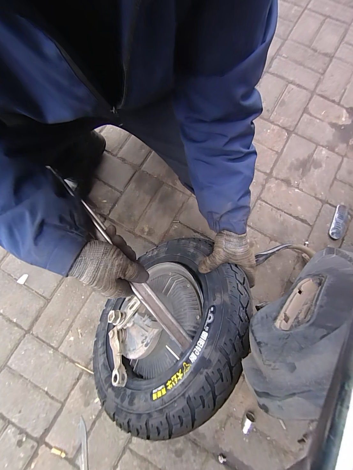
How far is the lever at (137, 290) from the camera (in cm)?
32.1
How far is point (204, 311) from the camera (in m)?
0.358
